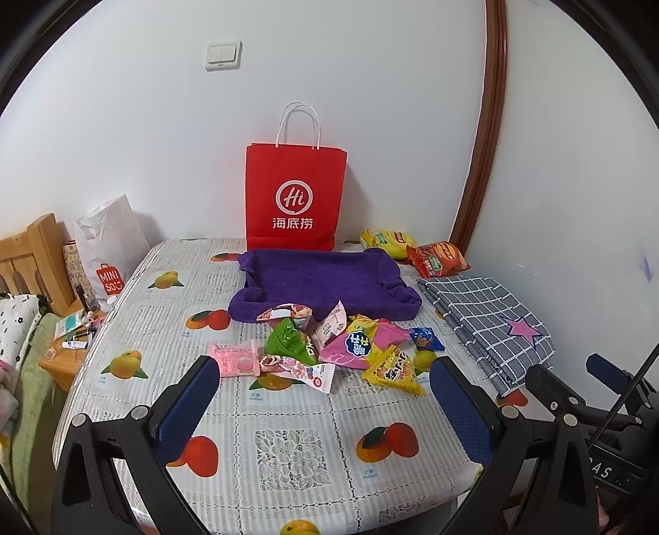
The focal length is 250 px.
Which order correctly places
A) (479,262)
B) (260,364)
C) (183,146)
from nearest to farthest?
(260,364) < (183,146) < (479,262)

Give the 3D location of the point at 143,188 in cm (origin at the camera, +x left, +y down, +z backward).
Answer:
(52.1, -27.9, -55.1)

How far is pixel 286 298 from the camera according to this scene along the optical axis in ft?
1.589

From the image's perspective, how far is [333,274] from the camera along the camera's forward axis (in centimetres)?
58.0

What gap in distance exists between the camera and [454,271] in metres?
0.651

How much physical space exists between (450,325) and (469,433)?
17.73 inches

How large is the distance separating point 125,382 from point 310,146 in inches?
25.86

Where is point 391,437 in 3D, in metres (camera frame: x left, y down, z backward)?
(-0.084, 0.192, -0.270)

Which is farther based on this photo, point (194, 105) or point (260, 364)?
point (194, 105)

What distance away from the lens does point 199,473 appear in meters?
0.197

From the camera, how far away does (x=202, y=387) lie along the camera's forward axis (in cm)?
8.8

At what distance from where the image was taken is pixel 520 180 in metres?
0.532

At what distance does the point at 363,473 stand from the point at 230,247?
602 mm

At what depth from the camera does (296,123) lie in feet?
1.803

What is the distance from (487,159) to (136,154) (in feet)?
3.505

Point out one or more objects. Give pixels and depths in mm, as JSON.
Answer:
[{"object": "pink packet", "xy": [233, 359], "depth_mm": 322}, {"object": "yellow bag", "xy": [393, 370], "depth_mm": 319}, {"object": "small blue packet", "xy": [426, 338], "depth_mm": 414}, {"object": "purple cloth tray", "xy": [325, 284], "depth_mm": 544}, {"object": "magenta-and-yellow bag", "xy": [362, 343], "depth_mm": 343}, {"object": "red paper bag", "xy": [296, 197], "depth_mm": 556}]

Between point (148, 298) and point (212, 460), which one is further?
point (148, 298)

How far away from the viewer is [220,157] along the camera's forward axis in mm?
563
